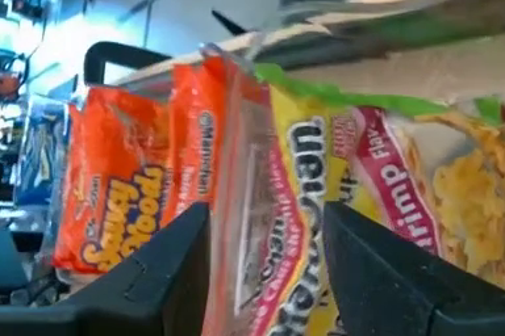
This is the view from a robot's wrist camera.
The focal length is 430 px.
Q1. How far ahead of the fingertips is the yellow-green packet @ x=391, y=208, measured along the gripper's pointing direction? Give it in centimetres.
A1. roughly 3.4 cm

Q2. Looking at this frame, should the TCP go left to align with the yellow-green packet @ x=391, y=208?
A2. no

